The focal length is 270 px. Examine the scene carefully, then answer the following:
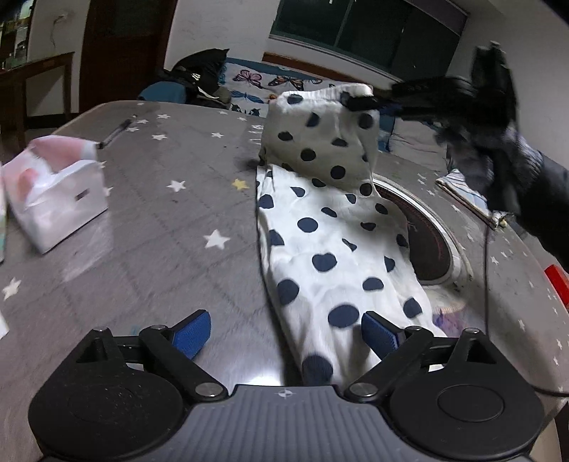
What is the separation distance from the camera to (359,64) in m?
2.137

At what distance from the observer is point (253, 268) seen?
0.765 ft

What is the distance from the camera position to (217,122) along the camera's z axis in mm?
485

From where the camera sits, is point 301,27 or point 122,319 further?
point 301,27

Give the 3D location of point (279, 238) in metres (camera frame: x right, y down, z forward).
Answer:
(-0.006, -0.009, 0.243)

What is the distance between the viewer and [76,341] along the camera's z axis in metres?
0.133

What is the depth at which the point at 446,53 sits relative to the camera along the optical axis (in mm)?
2104

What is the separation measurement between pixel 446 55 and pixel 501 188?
3446 millimetres

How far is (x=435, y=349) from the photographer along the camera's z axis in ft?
0.261

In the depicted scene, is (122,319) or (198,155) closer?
(122,319)

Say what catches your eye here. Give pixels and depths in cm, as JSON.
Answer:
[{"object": "round inset", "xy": [432, 245], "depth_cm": 35.8}, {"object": "polka-dot garment", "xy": [330, 256], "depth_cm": 23.3}, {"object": "pen", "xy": [115, 133], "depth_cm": 35.3}]

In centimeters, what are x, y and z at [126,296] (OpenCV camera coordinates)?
(-12.3, 3.7, 17.4)

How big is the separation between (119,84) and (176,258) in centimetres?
256.5

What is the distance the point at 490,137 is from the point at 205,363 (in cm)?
33.1

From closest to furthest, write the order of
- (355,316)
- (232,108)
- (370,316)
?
(370,316)
(355,316)
(232,108)

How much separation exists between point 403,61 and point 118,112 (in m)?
3.126

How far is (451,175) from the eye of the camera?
66.2 cm

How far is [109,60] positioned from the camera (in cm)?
151.2
